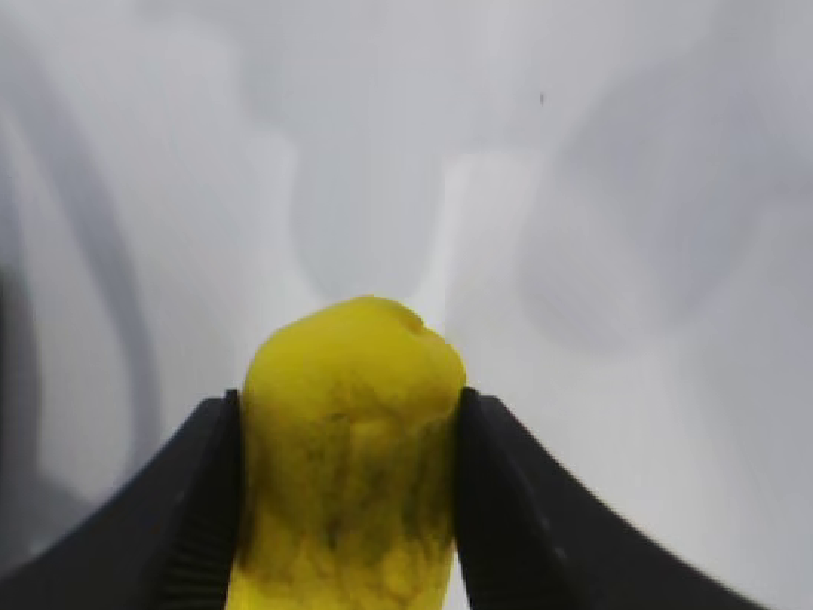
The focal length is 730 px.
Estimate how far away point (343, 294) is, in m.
0.22
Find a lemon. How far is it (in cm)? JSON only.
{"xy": [352, 391], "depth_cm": 10.8}
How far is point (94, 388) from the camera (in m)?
0.23
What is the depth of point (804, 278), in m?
0.20
